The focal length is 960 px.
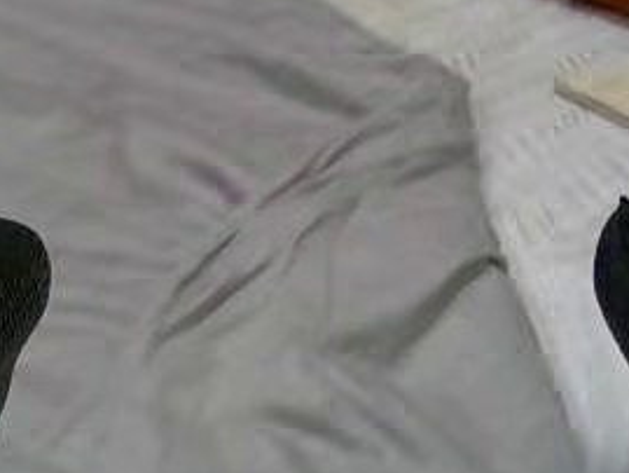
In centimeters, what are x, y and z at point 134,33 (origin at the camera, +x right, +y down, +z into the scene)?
(-16.8, -18.9, 86.6)

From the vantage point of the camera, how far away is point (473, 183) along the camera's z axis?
667 mm

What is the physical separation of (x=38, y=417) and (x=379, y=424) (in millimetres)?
181

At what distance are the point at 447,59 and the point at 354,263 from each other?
0.411m

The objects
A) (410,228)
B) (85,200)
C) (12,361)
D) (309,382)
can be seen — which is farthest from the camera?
(85,200)

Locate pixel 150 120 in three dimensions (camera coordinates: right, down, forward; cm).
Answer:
(-12.9, -9.2, 73.8)

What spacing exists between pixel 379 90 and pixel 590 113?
179 mm

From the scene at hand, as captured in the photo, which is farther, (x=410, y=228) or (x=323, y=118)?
(x=323, y=118)

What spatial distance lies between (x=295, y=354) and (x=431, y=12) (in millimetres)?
582

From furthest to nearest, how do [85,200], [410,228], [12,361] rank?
[85,200], [410,228], [12,361]

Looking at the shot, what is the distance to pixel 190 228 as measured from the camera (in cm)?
62.9

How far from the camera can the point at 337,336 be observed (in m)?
0.473

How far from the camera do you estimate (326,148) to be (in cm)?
64.6

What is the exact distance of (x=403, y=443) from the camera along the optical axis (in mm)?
442

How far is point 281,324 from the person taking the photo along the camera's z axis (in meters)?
0.481

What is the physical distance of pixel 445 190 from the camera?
0.632 m

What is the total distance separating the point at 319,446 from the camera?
0.430 metres

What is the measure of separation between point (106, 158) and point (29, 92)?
13.7 centimetres

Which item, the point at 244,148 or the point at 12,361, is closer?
the point at 12,361

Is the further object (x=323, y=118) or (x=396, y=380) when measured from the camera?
(x=323, y=118)

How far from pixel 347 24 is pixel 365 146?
27.6 cm

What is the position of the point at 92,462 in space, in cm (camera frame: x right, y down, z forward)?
(-9.7, 9.7, 41.4)

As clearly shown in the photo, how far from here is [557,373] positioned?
0.555 metres
